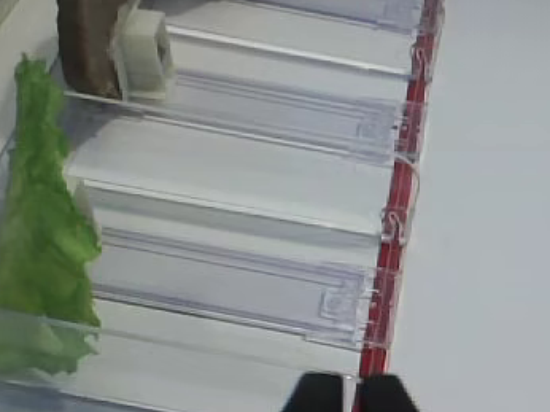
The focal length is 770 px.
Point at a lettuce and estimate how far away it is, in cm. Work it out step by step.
Pixel: (46, 247)
Edges: (40, 61), (40, 369)
Apparent span = 369 − 61 = 308 px
Real span ≈ 11.3 cm
Distance from the camera = focal length × real span ÷ apparent span = 770 × 11.3 ÷ 308 = 28.2 cm
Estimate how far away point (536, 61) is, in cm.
45.3
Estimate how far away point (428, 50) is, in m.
0.449
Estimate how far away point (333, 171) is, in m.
0.386
